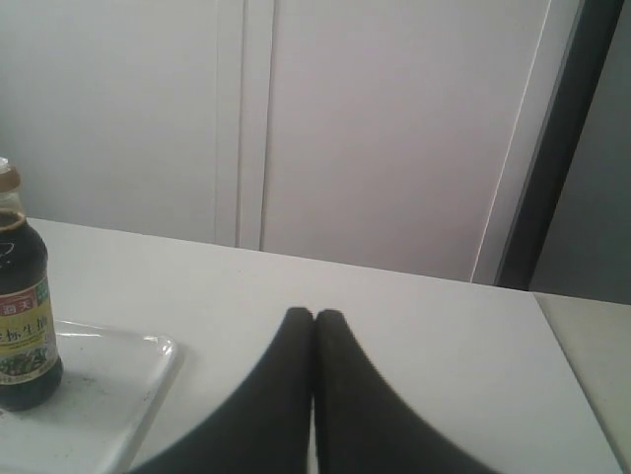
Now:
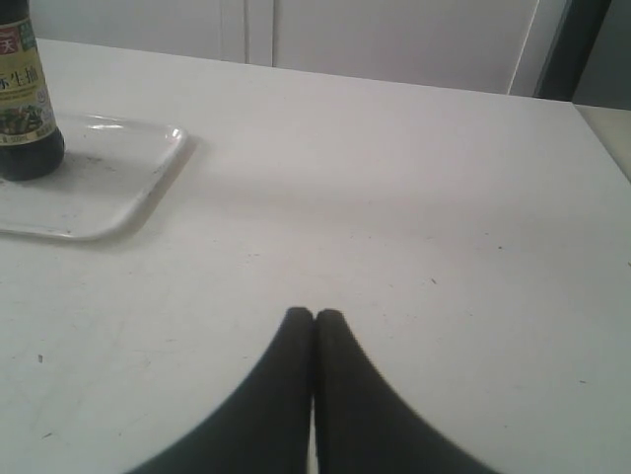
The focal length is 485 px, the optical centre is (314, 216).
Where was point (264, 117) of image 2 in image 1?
[249, 317]
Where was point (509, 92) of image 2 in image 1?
[480, 249]
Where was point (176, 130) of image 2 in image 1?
[167, 343]
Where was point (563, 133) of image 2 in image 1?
[523, 332]
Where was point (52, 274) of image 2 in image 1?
out of view
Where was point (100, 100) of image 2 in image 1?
[98, 301]
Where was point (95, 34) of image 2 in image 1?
[98, 188]
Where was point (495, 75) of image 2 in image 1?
[466, 235]
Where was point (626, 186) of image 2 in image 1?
[580, 399]
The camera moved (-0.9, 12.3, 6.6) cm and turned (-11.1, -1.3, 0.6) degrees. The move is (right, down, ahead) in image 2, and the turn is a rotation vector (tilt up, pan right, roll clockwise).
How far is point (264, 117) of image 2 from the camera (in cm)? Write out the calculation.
Match in image 1: (249, 317)
Lens distortion: small
Without the rotation = (249, 317) rotated by (11.1, 1.3, -0.6) degrees = (262, 222)
Parallax in y = 222 - 117 = 105 px
Pixels from centre = 222 - 216 = 6 px
Depth = (focal length · move down - pixels from centre · move ahead) / parallax = (485 · 12.3 - 6 · 6.6) / 105 = (5965.5 - 39.6) / 105 = 5925.9 / 105 = 56.4 cm
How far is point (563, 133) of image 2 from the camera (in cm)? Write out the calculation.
Match in image 1: (523, 332)
Lens distortion: small
Without the rotation = (523, 332) rotated by (11.1, 1.3, -0.6) degrees = (531, 234)
Parallax in y = 234 - 133 = 101 px
Pixels from centre = 234 - 216 = 18 px
Depth = (focal length · move down - pixels from centre · move ahead) / parallax = (485 · 12.3 - 18 · 6.6) / 101 = (5965.5 - 118.8) / 101 = 5846.7 / 101 = 57.9 cm
